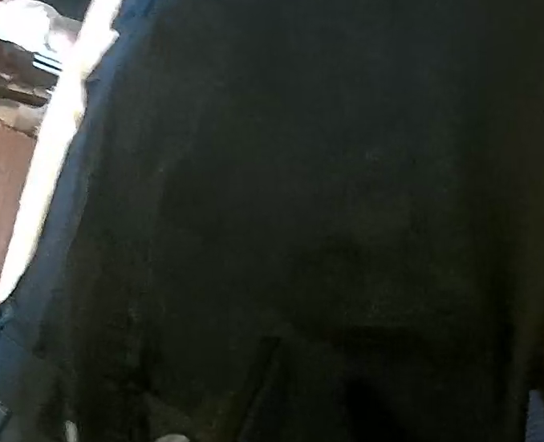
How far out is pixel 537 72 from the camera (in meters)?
0.102

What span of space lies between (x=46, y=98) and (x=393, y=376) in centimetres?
202.1

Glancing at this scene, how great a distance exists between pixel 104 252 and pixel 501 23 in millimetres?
209

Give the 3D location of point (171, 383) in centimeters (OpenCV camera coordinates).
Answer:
(-4.3, 6.5, 19.1)

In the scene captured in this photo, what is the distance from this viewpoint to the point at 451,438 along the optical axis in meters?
0.105

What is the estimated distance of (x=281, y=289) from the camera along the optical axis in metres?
0.153

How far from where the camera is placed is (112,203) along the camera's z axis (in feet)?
0.826

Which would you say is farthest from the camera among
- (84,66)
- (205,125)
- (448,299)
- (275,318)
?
(84,66)

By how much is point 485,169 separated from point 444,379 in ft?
0.171

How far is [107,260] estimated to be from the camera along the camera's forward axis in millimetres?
240

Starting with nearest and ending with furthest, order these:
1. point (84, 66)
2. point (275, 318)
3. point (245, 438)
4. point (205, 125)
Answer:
point (245, 438) < point (275, 318) < point (205, 125) < point (84, 66)

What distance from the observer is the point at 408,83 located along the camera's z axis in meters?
0.131

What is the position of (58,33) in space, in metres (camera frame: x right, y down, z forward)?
(-0.515, -0.424, 1.013)

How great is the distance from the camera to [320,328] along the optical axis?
0.456 ft

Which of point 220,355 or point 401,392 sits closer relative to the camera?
point 401,392

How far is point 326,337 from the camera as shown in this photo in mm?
137

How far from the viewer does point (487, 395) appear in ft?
0.332

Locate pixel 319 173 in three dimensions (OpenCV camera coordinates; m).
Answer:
(0.014, -0.014, 0.148)

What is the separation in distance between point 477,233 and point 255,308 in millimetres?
80

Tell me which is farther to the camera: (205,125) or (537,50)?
(205,125)

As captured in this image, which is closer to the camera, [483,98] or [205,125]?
[483,98]

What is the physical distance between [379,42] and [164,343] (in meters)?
0.141
